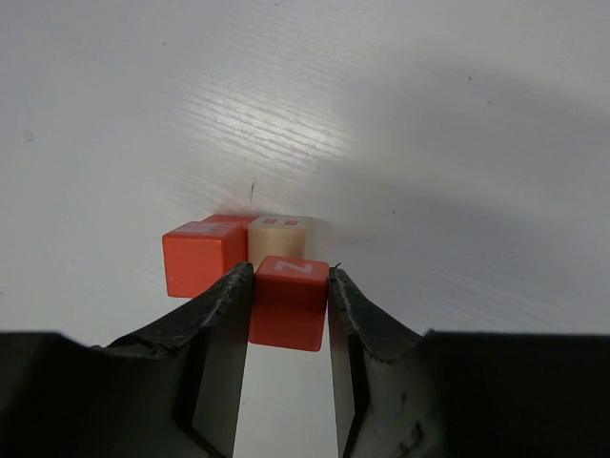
From the camera's point of view, is the red-orange cube at pixel <289, 301> more than 9.8 centimetres away? Answer in JSON. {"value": true}
From the camera's point of view, is the spot at pixel <406, 295> more than 10 centimetres away? Answer in JSON. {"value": true}
From the camera's point of view, is the pale tan cube at pixel <279, 239> more than 39 centimetres away? Answer in JSON. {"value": false}
From the camera's point of view, is the spot at pixel <202, 244> more than 8 centimetres away? Answer in JSON. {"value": true}
From the camera's point of view, is the spot at pixel <123, 48> more than 50 centimetres away? Answer in JSON. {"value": false}
From the camera's point of view, is the spot at pixel <559, 230> more than 9 centimetres away? Answer in JSON. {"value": true}
Less than 20 centimetres from the camera: is that where the spot at pixel <335, 442> is? Answer in JSON. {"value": false}
